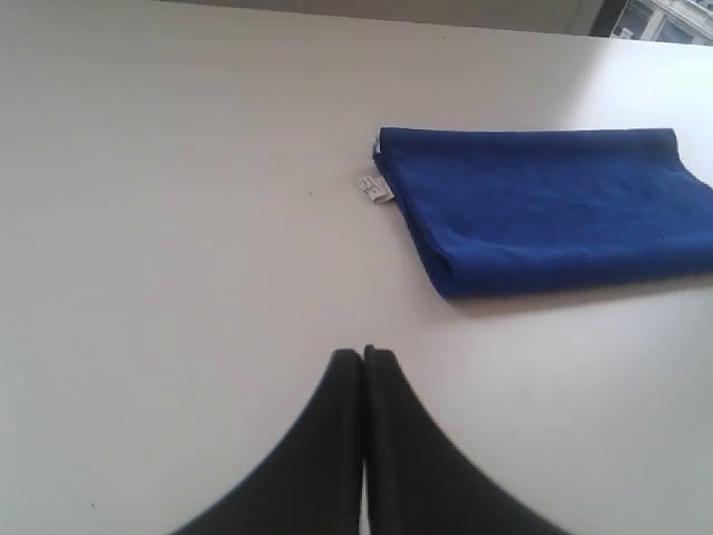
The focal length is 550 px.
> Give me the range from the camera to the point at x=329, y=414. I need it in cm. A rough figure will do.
9 centimeters
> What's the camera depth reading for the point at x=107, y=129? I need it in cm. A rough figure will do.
39 centimeters
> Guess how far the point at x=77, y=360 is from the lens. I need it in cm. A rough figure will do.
25 centimeters
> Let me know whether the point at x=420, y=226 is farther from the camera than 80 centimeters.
no
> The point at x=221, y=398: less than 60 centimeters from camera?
yes
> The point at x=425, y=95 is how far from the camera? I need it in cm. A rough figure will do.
54 centimeters
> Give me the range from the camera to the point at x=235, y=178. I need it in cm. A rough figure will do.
38 centimeters
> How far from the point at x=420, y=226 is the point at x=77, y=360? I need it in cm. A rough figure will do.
21 centimeters
